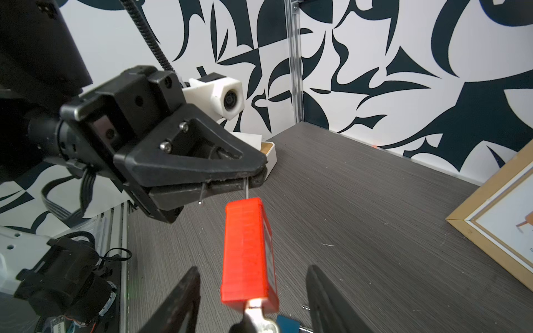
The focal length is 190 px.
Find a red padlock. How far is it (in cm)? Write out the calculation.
Pixel: (244, 253)
Edges: (239, 200), (249, 299)
Size in pixels = sqrt((249 - 239)^2 + (299 - 200)^2) = 100 px
Real size ≈ 4.2 cm
Depth = focal length * real size / size in pixels = 190 * 4.2 / 100 = 8.0 cm
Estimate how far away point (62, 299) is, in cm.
28.3
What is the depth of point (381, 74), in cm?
50.6
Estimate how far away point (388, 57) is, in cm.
47.6
